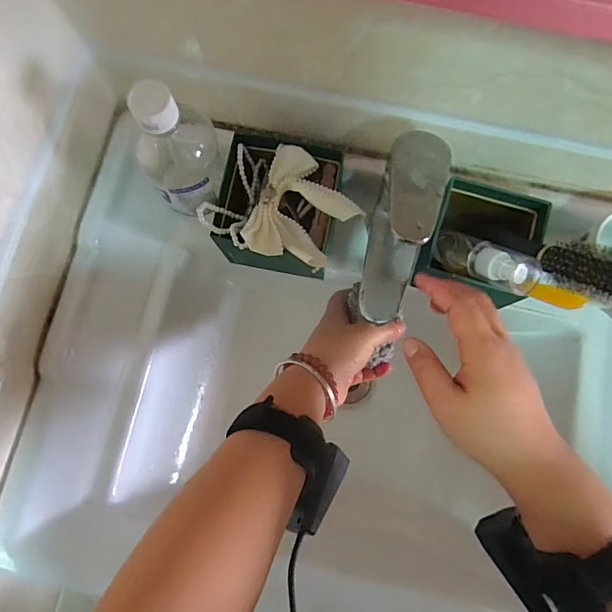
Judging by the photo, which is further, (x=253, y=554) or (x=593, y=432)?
(x=593, y=432)

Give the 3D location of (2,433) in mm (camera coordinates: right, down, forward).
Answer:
(-267, 112, 390)

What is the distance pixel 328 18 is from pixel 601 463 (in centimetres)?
44.2

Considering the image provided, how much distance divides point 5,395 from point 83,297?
10.7 centimetres

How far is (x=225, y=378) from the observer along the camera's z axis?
521 millimetres

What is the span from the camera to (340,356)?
1.233 ft

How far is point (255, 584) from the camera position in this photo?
0.247 meters

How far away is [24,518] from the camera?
39.9cm

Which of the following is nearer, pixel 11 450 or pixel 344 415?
pixel 11 450

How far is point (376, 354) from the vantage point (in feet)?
1.393

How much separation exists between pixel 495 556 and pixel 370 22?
1.237ft

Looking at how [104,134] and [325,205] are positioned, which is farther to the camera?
[104,134]

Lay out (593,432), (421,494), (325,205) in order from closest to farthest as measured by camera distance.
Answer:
(325,205) → (593,432) → (421,494)

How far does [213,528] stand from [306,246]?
224 millimetres

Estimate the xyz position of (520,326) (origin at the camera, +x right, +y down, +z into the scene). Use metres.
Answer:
(0.232, 0.022, 0.481)

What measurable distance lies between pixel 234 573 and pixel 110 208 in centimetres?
35.2

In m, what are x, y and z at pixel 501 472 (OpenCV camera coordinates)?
(0.121, 0.103, 0.273)

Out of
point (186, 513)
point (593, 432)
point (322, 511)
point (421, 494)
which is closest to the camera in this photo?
point (186, 513)

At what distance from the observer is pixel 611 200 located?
1.395ft

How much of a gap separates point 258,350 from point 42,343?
0.231 metres

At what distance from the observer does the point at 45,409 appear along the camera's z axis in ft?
1.371

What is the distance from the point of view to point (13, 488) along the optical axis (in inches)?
15.94

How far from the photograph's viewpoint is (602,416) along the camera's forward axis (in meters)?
0.423
